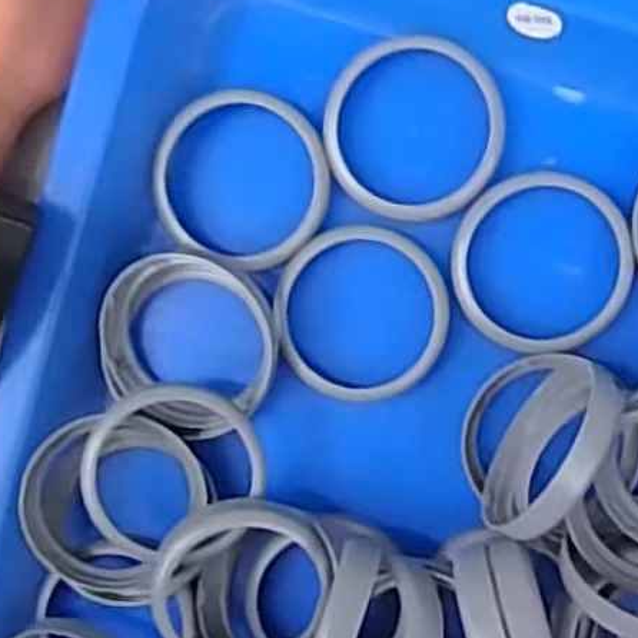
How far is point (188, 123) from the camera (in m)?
0.312
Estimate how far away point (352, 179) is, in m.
0.314
